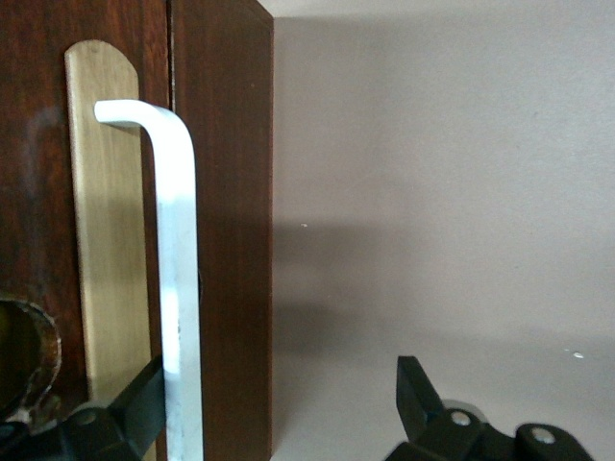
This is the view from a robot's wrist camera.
* **point (490, 406) depth estimate (m):** 0.24
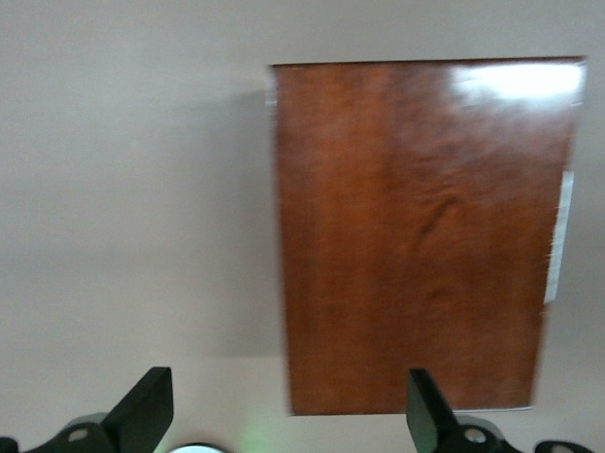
* **point (290, 237) depth estimate (m):** 0.37
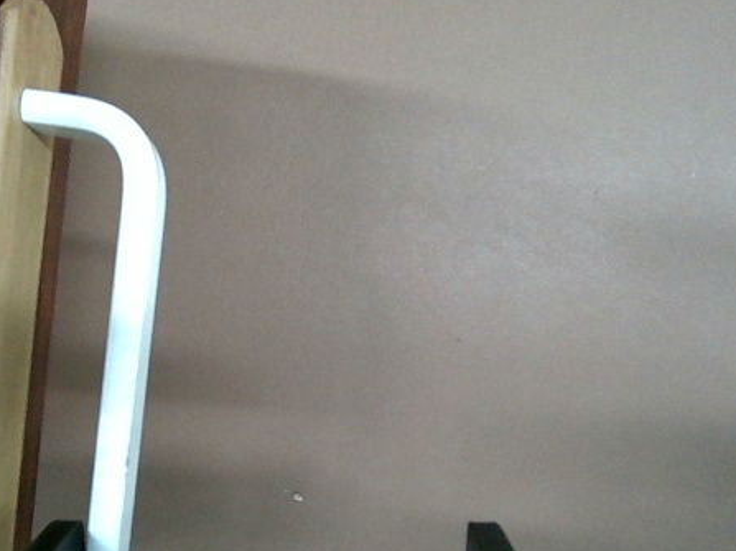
* **point (206, 165) depth estimate (m):** 0.29
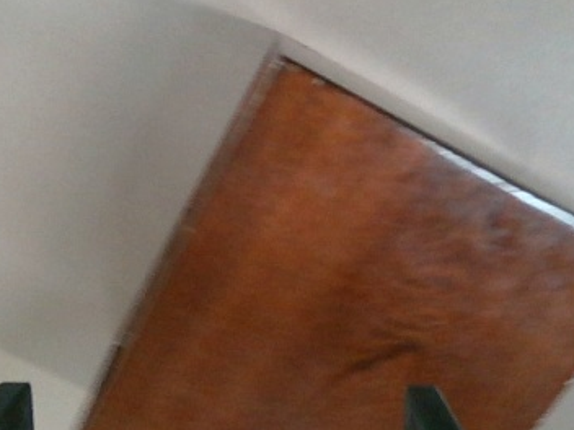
* **point (163, 181) depth estimate (m):** 0.58
